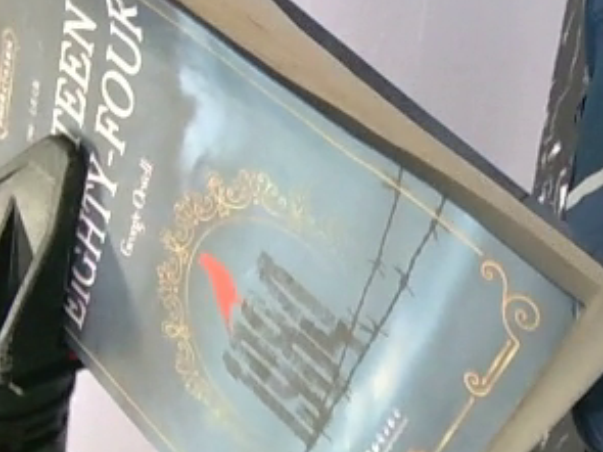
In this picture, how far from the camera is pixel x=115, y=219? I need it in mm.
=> 263 mm.
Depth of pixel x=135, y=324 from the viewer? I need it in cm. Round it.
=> 28 cm.
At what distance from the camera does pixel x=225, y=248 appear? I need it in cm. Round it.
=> 24 cm.
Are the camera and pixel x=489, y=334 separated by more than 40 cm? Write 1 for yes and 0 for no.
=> 0
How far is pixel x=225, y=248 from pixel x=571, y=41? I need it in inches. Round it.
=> 21 in.
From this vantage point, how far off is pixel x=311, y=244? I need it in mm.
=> 214 mm.
